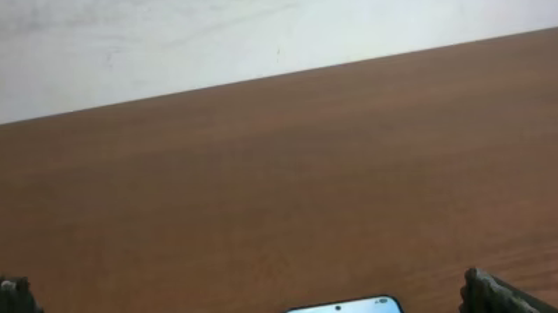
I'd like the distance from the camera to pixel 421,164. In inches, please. 16.6 in
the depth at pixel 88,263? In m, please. 0.351 m
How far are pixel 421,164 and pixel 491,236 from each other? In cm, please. 10.2 cm
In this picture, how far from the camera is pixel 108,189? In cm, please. 43.4 cm
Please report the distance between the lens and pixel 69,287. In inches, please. 13.0 in
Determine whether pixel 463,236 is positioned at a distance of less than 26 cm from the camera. No
